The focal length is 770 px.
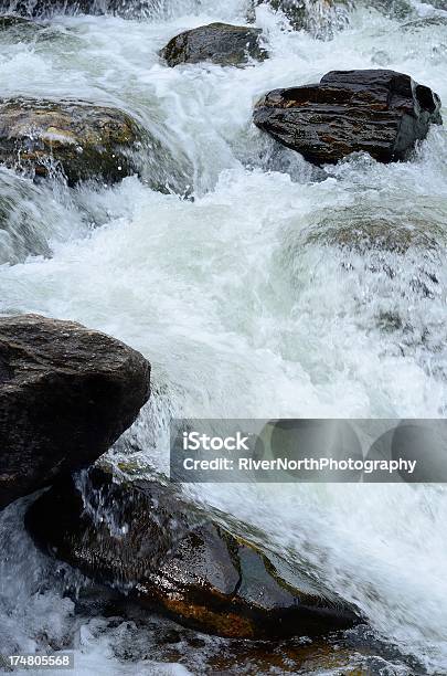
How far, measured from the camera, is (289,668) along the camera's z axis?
330 centimetres

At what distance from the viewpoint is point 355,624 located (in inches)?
142

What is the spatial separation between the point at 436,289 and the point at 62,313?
2.93 metres

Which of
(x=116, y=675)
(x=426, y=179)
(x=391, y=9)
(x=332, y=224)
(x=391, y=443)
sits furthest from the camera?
(x=391, y=9)

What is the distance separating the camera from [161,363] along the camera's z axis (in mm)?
4977

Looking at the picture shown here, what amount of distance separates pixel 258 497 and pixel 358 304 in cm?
225

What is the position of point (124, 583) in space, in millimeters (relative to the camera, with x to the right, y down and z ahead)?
(-473, 1170, 3670)

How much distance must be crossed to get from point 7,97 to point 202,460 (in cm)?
546

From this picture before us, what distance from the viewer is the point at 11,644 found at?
136 inches

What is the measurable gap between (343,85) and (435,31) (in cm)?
378

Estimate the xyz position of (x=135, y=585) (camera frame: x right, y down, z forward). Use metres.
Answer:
(-0.42, 1.17, 3.64)

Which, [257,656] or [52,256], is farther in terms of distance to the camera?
[52,256]

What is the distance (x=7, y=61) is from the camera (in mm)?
10023

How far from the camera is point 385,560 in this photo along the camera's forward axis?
170 inches

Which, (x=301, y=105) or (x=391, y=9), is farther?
(x=391, y=9)

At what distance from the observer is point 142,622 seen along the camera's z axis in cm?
358

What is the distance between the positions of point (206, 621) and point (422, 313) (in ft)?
11.1

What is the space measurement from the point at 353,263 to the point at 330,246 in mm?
265

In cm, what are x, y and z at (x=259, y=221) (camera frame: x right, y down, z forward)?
(34, -109, 718)

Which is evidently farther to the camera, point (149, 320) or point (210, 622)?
point (149, 320)

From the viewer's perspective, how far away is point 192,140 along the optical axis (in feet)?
28.9

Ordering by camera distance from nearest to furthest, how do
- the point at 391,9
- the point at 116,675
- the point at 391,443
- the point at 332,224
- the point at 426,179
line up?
the point at 116,675 → the point at 391,443 → the point at 332,224 → the point at 426,179 → the point at 391,9

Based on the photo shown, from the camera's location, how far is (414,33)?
11414 mm
